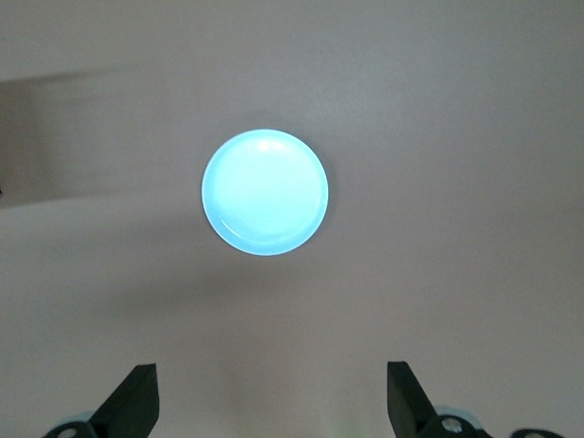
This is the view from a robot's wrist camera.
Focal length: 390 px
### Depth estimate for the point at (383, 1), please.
Roughly 0.544 m.

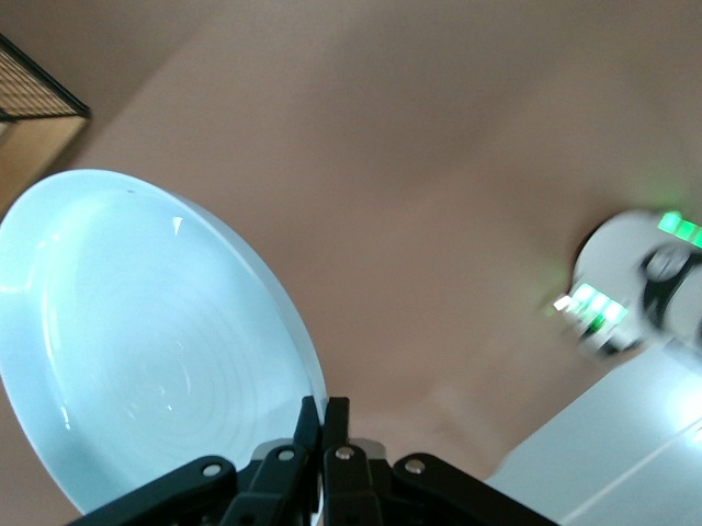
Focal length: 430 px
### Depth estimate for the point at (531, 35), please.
Roughly 0.494 m.

